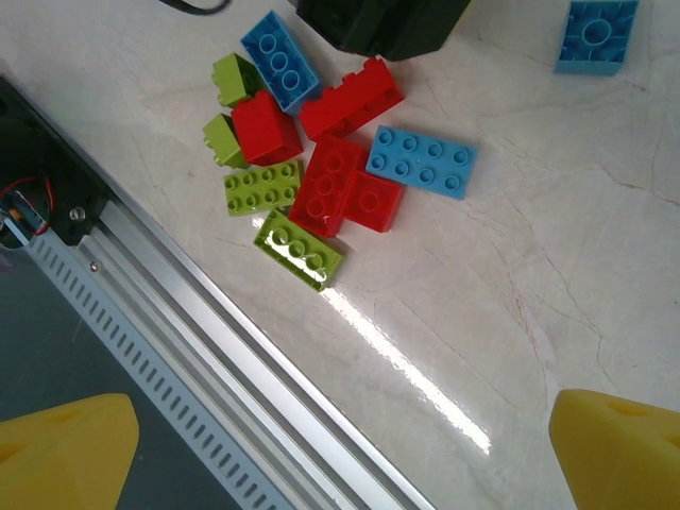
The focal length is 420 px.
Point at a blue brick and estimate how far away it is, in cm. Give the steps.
Pixel: (436, 165)
Edges: (371, 147), (470, 174)
Apparent size = √((470 - 371)² + (174 - 147)²) = 103 px
Actual size ≈ 6.4 cm
Depth = focal length × actual size / apparent size = 420 × 6.4 / 103 = 26.1 cm
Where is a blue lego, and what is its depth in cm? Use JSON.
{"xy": [598, 27], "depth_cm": 21.9}
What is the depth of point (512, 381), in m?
0.266
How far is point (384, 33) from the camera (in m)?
0.190
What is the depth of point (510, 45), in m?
0.254
